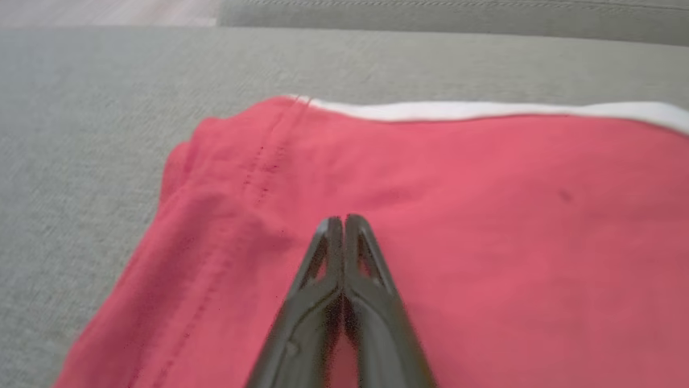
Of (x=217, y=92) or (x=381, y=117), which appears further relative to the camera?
(x=217, y=92)

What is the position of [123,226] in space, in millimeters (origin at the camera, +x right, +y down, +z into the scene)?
(-81, 12, 143)

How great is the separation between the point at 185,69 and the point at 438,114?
0.495 ft

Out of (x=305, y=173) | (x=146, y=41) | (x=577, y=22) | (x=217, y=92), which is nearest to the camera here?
(x=305, y=173)

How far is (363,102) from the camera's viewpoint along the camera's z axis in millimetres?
187

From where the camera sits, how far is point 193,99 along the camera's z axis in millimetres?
199

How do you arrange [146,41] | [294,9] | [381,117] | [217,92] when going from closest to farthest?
1. [381,117]
2. [217,92]
3. [146,41]
4. [294,9]

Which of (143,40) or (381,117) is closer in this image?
(381,117)

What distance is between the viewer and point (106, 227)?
144 millimetres

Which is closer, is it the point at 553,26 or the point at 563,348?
the point at 563,348

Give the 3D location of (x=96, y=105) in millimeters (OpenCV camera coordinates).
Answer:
(-130, -46, 204)

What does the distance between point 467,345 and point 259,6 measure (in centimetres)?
40.5

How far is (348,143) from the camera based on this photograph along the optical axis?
13.3cm

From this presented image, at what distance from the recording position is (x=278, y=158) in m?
0.123

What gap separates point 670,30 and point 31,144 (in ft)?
1.571

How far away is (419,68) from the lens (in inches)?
8.22

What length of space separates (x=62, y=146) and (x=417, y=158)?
0.162 metres

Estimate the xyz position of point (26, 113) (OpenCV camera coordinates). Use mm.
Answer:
(-167, -42, 204)

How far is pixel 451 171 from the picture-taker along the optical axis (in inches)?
5.00

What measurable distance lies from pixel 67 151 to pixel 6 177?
0.026 m

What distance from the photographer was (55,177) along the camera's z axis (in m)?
0.165

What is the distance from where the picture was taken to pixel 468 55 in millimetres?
217

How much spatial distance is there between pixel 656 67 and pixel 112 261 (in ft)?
0.844
